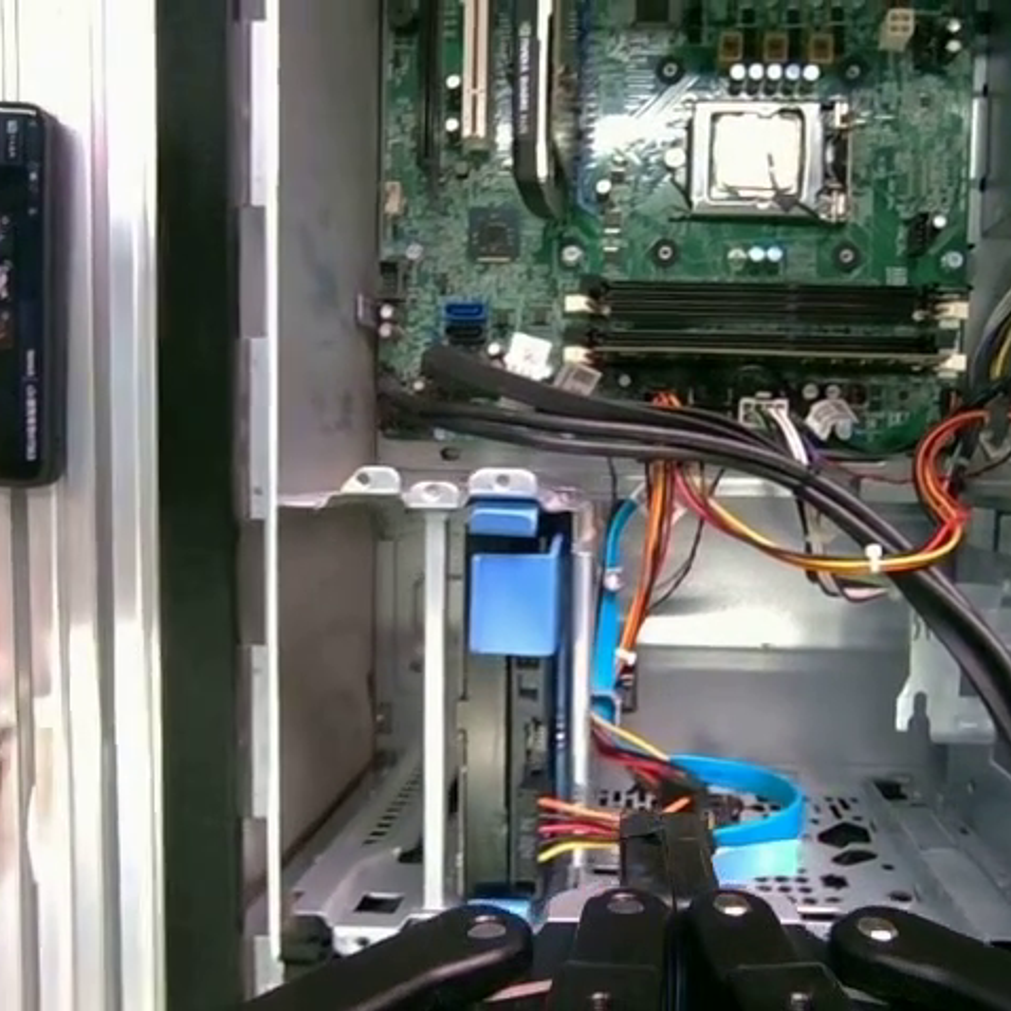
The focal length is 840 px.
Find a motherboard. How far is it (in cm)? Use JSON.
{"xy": [692, 199], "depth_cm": 34.1}
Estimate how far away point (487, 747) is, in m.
0.22
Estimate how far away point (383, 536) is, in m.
0.37
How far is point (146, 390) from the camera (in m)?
0.38
